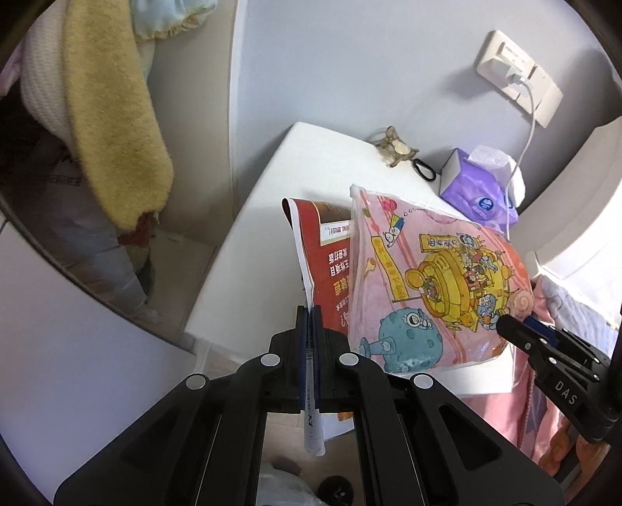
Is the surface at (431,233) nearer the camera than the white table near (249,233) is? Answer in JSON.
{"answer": true}

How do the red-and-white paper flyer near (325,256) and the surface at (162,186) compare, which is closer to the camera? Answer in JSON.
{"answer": "red-and-white paper flyer near (325,256)"}

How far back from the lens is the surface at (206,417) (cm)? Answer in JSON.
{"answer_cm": 5.4}

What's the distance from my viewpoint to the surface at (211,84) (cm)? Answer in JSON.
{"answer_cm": 27.9}

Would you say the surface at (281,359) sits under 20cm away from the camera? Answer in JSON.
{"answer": true}

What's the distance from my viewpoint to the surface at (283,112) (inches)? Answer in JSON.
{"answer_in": 13.6}

